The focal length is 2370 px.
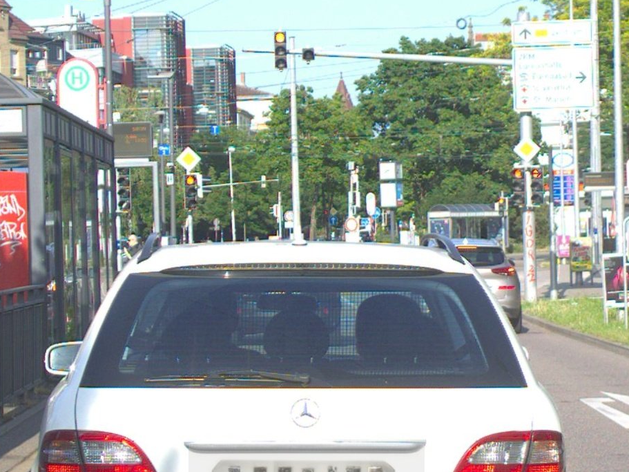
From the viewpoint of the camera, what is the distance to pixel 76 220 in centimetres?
2234

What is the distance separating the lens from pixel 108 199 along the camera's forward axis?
25.2 m

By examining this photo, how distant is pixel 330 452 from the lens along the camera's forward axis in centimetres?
688

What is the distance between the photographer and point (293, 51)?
169ft

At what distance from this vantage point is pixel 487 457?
6896 mm

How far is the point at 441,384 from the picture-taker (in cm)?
748

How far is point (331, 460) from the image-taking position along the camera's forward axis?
687 cm

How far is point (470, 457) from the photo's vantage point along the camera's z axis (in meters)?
6.89
